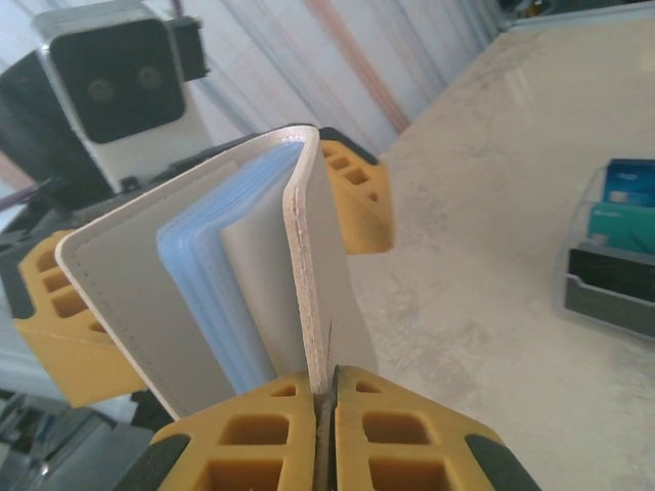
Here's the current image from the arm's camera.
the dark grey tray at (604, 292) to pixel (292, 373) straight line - 30.8 centimeters
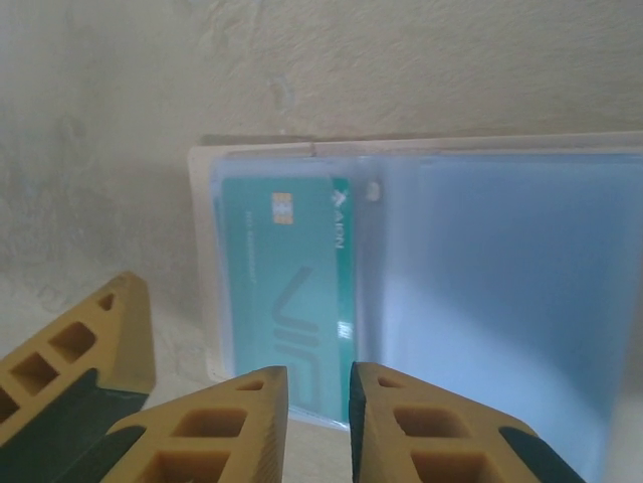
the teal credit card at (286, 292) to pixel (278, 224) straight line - 2.6 centimeters
